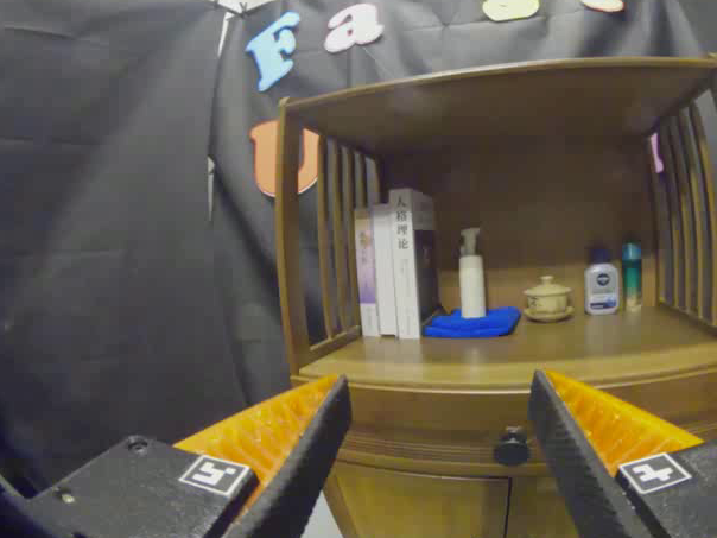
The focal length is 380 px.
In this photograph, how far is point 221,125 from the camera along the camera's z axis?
1.22 metres

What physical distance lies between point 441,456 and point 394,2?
1458 mm

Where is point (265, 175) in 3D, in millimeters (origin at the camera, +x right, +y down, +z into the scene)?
(-319, -342, 1209)

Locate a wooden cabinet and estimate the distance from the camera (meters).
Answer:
(503, 352), 0.487 meters

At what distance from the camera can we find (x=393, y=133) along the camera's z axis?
0.59 meters

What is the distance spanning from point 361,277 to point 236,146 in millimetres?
858

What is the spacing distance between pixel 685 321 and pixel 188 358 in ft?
4.19

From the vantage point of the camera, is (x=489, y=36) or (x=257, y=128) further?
(x=257, y=128)

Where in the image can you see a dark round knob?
[512,447]

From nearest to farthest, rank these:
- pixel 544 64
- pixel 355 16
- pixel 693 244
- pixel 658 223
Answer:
pixel 544 64 → pixel 693 244 → pixel 658 223 → pixel 355 16

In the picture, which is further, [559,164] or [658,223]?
[559,164]

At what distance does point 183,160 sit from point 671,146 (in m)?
1.30

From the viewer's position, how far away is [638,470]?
59 mm

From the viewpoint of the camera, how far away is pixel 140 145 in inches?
38.93

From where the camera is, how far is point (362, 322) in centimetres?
65.0

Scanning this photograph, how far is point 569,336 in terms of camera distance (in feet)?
1.64

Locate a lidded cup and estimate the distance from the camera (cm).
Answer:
(549,299), 58.5 cm

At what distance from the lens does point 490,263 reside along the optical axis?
70.1 centimetres

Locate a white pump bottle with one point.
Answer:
(473, 274)

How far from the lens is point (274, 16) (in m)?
1.21

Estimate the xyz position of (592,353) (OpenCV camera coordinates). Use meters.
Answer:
(0.287, 0.133, 0.408)
